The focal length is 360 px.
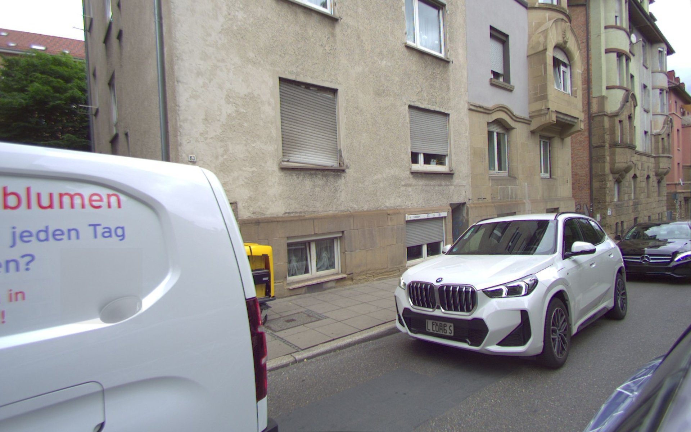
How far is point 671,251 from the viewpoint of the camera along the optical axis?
8.17 meters

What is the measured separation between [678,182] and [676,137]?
4150 mm

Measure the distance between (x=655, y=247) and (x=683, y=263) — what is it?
0.58 meters

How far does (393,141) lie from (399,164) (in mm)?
565

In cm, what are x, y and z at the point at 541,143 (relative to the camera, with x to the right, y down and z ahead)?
(812, -264, 1444)

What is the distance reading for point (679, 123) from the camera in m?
34.3

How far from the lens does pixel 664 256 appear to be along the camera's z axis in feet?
27.2

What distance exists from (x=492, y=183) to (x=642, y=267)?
4.64 metres

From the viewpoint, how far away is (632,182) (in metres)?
22.8

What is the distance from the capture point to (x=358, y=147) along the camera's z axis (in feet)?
26.8

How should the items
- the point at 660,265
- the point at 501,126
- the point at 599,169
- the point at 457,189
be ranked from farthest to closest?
the point at 599,169 → the point at 501,126 → the point at 457,189 → the point at 660,265

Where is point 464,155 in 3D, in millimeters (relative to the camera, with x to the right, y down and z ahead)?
(3783, -1657, 10911)

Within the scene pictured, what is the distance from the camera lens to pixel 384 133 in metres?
8.67

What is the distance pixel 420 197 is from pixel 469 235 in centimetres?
416

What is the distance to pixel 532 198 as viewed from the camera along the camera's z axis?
1382cm

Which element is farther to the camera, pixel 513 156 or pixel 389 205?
pixel 513 156

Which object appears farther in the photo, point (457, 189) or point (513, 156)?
point (513, 156)

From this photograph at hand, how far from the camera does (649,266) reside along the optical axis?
8340 mm

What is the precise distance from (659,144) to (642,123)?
479 cm

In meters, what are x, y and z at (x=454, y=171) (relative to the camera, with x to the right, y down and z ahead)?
(3.31, -1.15, 10.45)

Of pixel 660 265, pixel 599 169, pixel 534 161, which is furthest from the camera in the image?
pixel 599 169

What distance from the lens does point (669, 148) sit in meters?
28.0
